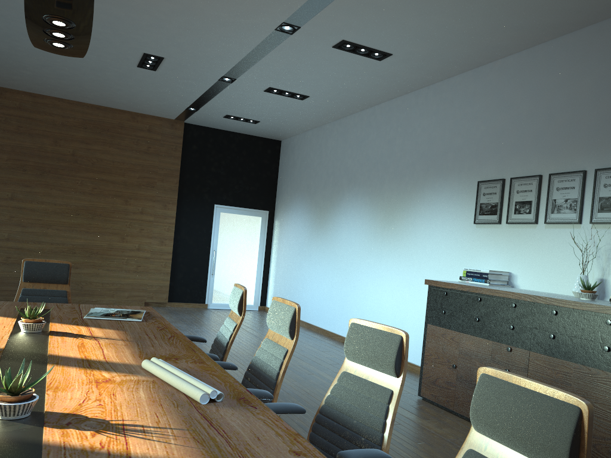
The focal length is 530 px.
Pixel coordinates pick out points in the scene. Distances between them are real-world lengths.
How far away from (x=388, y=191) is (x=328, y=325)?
260 centimetres

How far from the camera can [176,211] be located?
1059 cm

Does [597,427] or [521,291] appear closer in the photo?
[597,427]

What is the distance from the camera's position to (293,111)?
29.1 feet

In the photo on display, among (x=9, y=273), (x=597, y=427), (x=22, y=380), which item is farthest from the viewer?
(x=9, y=273)

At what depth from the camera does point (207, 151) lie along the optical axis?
425 inches

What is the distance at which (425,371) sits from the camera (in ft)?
17.7

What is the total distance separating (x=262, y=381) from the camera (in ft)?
9.91

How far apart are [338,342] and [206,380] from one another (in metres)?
6.15

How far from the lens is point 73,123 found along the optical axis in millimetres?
9619

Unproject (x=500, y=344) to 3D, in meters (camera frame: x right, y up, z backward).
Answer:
(1.68, -0.79, -4.54)

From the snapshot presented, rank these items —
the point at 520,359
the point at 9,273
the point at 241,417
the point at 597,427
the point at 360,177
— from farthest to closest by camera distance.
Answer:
the point at 9,273 > the point at 360,177 > the point at 520,359 > the point at 597,427 > the point at 241,417

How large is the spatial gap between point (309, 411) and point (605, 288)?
9.03 ft

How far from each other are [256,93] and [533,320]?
5.48 meters

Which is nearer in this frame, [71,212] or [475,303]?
[475,303]

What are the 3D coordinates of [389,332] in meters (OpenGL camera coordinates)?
(0.37, -0.35, -2.34)

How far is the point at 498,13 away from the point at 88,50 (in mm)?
4996

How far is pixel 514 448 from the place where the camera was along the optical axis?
1498 millimetres

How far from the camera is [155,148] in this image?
33.6 ft

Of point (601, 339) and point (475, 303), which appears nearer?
point (601, 339)

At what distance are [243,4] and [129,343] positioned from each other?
358 cm

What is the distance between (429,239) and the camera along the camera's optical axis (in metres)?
6.67

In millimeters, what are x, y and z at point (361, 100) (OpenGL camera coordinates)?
(833, 2285, -7892)
